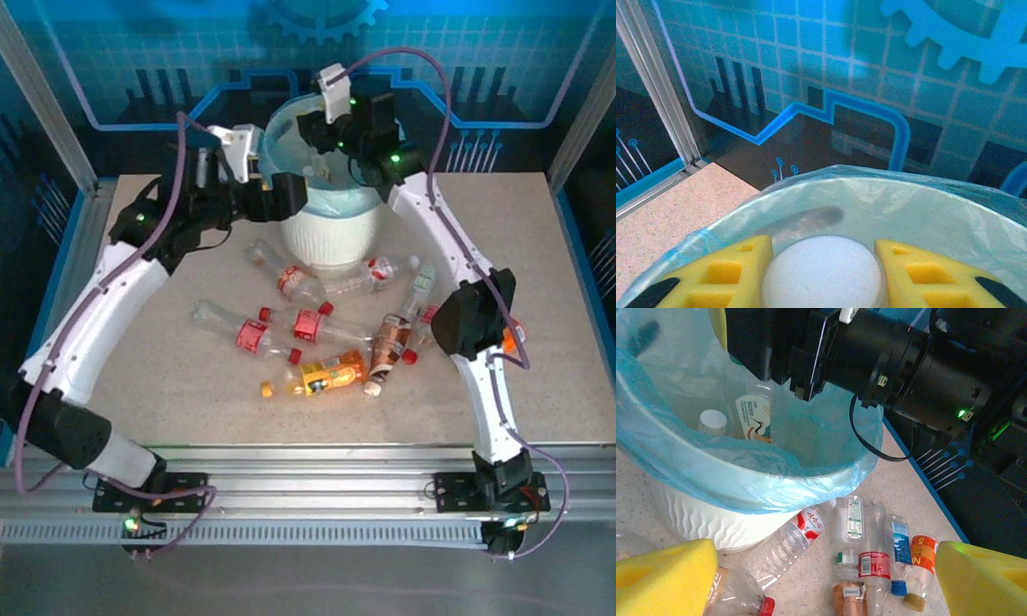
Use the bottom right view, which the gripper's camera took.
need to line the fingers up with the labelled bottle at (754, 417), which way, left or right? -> left
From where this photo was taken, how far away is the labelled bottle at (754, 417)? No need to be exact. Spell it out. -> twenty-five centimetres
